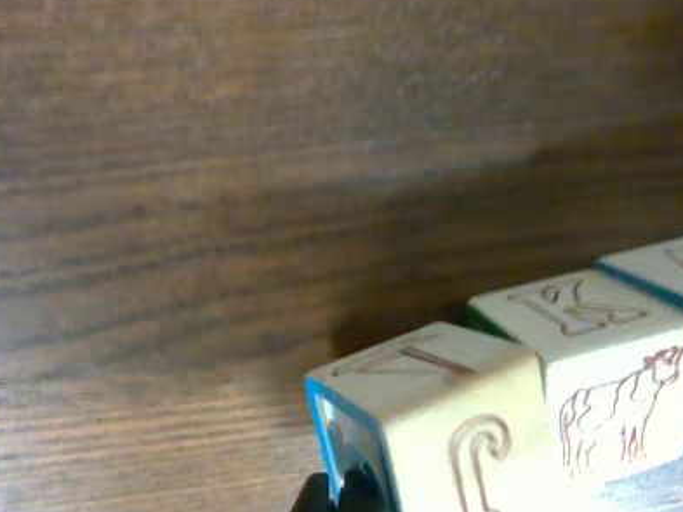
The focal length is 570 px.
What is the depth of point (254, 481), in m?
0.120
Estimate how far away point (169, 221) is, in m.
0.098
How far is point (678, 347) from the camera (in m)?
0.097
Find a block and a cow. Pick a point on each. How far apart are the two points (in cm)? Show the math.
Block: at (612, 341), depth ≈ 9.4 cm
Cow: at (609, 410), depth ≈ 9.7 cm
Gap across the image ≈ 1.2 cm
Depth gap = 9.7 − 9.4 = 0.3 cm
Total distance = √(gap across the image² + depth gap²) = √(1.2² + 0.3²) = 1.2 cm
